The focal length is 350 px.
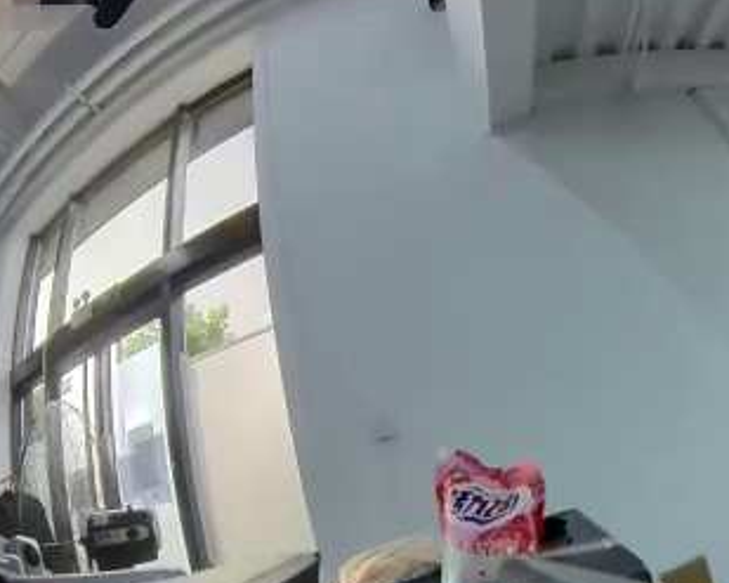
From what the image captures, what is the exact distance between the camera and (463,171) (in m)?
1.525

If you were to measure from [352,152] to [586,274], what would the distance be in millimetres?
1202

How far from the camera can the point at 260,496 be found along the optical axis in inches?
62.46

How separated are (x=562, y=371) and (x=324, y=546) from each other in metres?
1.087

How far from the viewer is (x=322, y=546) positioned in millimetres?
1100

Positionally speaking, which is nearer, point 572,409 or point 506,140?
point 572,409

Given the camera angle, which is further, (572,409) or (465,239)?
(465,239)

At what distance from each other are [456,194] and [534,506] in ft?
4.182

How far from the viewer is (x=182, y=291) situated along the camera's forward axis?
2324 millimetres

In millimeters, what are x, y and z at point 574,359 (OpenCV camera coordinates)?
(719, 208, 1077)

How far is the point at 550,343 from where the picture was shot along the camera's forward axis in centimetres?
112.7

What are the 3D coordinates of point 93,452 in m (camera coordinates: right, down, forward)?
(-1.990, 1.007, 2.100)

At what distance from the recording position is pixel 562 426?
1003mm

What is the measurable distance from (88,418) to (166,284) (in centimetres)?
118.3

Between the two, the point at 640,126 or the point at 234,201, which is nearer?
the point at 640,126

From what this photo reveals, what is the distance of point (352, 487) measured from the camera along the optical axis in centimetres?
115.3

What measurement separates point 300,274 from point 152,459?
1.530 metres

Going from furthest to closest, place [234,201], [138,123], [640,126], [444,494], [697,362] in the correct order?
[138,123], [234,201], [640,126], [697,362], [444,494]

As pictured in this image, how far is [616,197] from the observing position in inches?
49.74

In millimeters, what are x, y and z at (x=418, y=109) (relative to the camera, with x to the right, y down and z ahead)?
(246, -912, 1755)

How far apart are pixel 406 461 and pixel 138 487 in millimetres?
1892

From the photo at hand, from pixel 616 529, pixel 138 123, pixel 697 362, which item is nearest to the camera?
pixel 616 529

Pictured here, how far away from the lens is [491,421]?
1.089 meters
